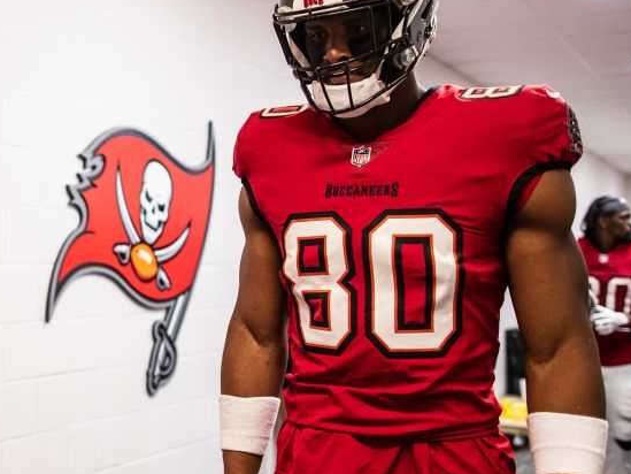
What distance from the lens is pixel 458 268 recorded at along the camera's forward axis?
1489 millimetres

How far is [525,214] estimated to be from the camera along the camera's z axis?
4.96 feet

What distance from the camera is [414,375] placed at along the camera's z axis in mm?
1478

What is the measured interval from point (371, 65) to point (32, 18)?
6.22 ft

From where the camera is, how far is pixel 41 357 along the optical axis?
9.77 ft

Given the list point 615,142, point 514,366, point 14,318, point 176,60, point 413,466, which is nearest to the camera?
point 413,466

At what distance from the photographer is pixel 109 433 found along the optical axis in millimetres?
3334

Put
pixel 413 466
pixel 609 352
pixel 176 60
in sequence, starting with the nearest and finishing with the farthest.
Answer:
pixel 413 466
pixel 176 60
pixel 609 352

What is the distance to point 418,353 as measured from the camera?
58.2 inches

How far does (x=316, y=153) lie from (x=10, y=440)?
180cm

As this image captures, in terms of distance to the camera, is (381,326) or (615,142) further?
(615,142)

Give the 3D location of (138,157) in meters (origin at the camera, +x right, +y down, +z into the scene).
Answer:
(-0.73, -0.33, 3.59)

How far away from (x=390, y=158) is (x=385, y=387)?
0.38 metres

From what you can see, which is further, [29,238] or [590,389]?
[29,238]

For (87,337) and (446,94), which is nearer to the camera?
(446,94)

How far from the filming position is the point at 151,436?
11.8ft

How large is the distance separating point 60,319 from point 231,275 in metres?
1.35

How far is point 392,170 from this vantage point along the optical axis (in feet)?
4.96

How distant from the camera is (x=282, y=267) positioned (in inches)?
64.9

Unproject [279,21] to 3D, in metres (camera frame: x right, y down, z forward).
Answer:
(-0.06, -0.37, 1.54)

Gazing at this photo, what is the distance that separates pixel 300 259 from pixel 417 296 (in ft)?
0.69

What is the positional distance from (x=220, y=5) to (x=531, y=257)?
3.04 meters

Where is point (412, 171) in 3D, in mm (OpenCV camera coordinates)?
(153, -105, 1503)
